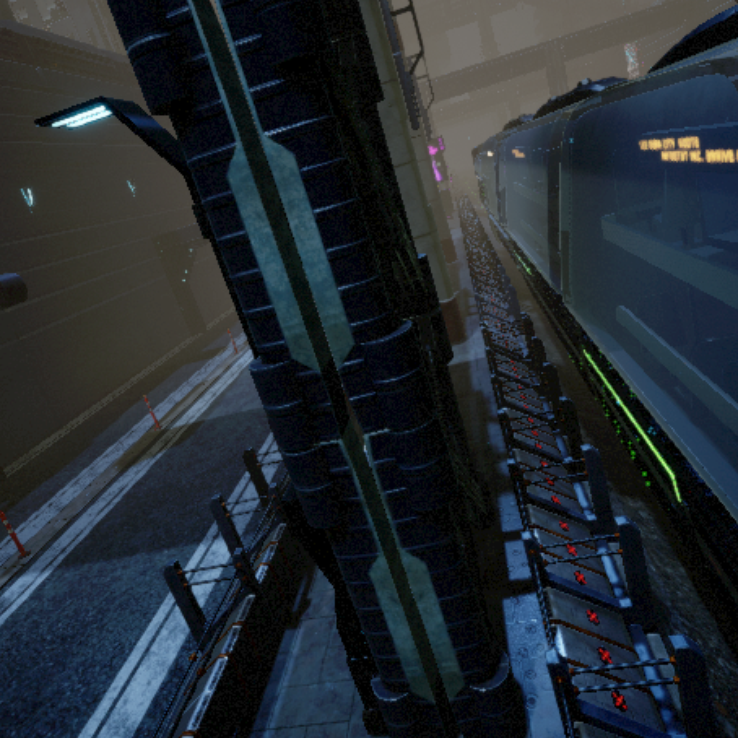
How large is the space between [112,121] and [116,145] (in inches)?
49.0

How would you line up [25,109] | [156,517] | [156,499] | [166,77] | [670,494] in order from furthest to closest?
1. [25,109]
2. [156,499]
3. [156,517]
4. [670,494]
5. [166,77]

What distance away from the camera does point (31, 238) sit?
17.4 m

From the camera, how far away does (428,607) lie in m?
4.15

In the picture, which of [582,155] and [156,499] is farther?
[156,499]

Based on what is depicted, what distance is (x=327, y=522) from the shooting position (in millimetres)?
3922

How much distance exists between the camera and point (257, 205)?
312cm

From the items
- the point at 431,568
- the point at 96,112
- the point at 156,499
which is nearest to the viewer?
the point at 96,112

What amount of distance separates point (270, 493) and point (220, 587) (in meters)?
1.68

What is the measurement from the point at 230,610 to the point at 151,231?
2193cm

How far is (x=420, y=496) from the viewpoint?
3724 mm

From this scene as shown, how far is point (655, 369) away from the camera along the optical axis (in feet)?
21.7

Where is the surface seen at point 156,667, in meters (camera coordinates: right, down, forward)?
(-2.50, 3.49, 6.68)

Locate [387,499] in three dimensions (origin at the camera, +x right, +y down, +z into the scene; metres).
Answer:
(0.14, 0.91, 3.82)

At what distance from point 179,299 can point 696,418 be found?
907 inches

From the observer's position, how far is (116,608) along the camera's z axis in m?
7.95

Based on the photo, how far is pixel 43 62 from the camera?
19.7 metres

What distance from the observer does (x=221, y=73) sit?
290 centimetres

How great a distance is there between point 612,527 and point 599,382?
1.98 m

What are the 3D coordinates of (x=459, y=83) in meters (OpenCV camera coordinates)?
(9.14, -28.91, 49.51)

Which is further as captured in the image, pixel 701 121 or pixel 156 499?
pixel 156 499

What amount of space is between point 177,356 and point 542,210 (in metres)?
15.5

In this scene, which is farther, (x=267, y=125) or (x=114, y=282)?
(x=114, y=282)
